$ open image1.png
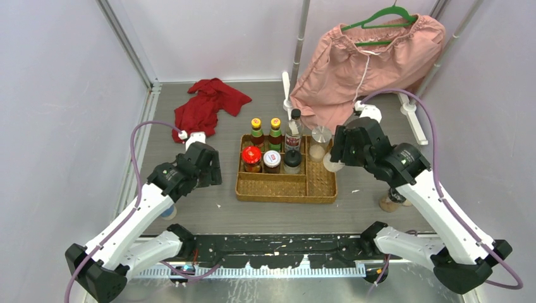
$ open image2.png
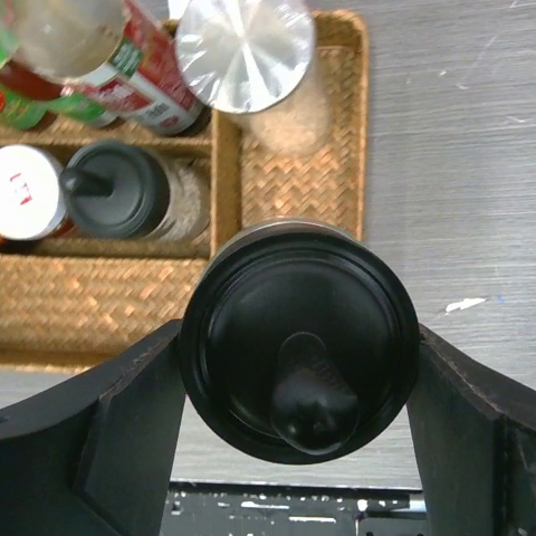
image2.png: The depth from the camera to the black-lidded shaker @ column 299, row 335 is 11.8 cm.
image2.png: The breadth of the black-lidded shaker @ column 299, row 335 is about 6.0 cm.
